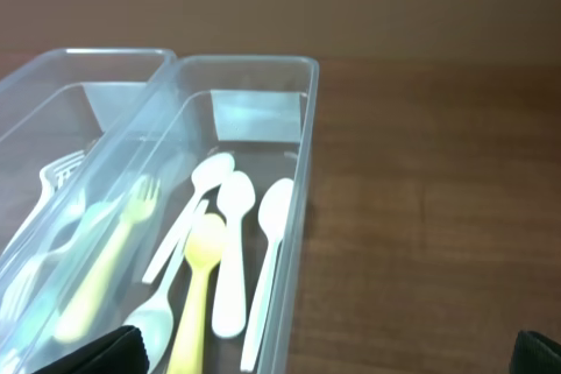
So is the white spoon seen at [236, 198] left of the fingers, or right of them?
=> Should be left.
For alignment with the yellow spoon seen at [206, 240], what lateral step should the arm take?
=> Looks like 3.9 inches left.
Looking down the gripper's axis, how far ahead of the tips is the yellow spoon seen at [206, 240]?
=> I'd say 7.6 inches.
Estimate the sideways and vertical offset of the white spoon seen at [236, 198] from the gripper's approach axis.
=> Move 3.3 inches left and 2.4 inches down.
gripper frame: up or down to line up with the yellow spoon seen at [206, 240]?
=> It's down in the gripper's frame.
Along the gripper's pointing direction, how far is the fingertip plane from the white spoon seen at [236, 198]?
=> 9.4 inches in the pointing direction.
